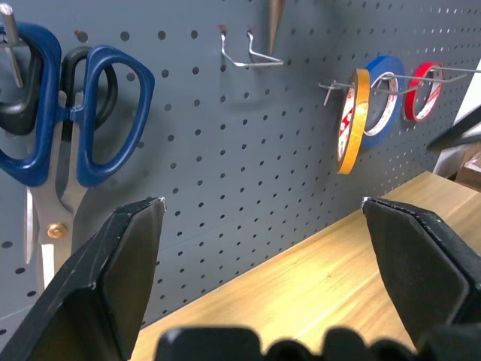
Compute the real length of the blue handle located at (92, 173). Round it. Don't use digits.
eight centimetres
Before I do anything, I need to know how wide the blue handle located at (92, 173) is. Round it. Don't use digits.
four centimetres
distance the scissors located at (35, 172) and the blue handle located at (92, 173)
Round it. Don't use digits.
three centimetres
